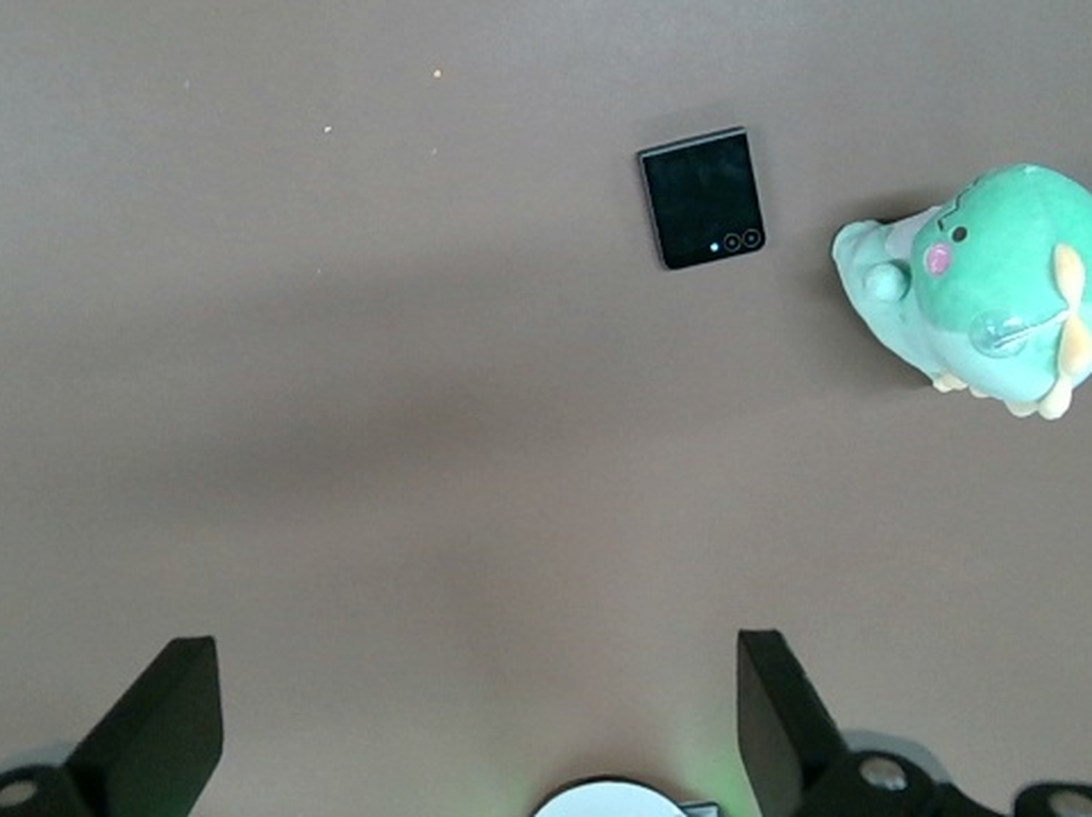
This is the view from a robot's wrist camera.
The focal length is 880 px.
width of the small black folded phone at 702,196 in scene = 7.0 centimeters
true distance the green plush dinosaur at 986,284 to the small black folded phone at 702,196 = 19.9 centimeters
distance camera to the green plush dinosaur at 986,284 = 43.8 centimeters
